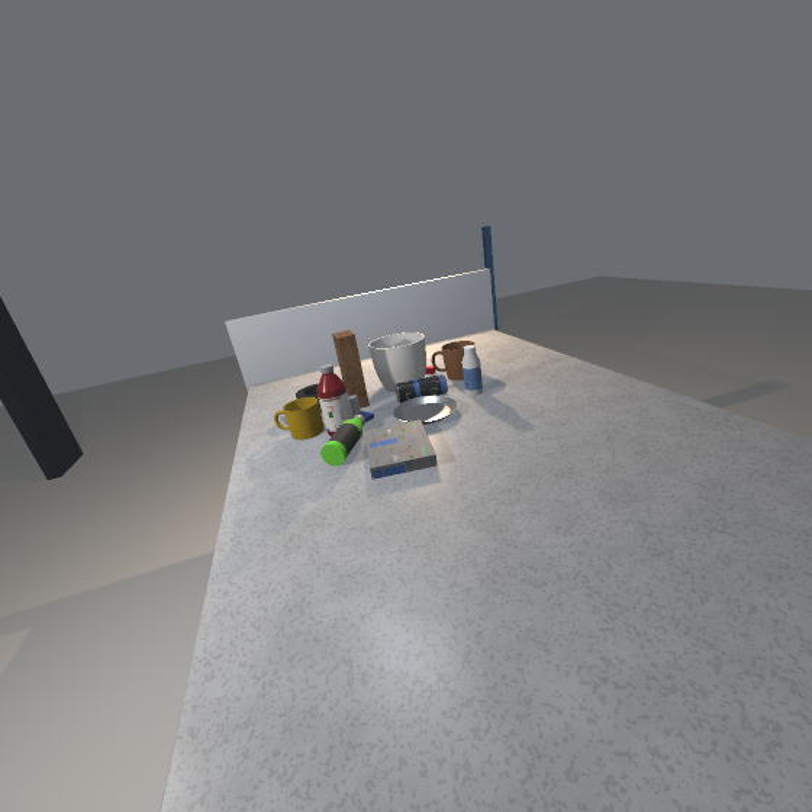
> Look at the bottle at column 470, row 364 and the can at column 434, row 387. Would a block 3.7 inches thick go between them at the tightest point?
Nope.
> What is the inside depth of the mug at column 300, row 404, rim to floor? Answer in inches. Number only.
2.9
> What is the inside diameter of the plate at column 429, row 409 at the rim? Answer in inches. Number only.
6.1
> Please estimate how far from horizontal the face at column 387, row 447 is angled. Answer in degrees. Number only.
0
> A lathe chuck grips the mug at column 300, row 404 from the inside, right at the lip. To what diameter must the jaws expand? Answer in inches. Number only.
3.2
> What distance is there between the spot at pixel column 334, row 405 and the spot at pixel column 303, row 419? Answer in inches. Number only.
3.4
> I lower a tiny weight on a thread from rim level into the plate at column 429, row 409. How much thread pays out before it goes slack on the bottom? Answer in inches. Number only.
0.5
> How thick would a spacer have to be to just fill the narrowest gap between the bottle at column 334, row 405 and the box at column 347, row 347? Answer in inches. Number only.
3.2
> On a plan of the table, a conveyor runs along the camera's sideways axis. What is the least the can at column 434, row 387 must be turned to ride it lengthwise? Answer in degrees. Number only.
9
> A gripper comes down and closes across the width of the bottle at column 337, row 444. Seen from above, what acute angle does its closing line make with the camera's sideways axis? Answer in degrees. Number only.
18
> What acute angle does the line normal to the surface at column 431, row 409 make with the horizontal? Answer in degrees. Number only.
89
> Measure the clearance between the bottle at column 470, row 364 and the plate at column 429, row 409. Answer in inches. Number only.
2.5
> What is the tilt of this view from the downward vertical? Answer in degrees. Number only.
67
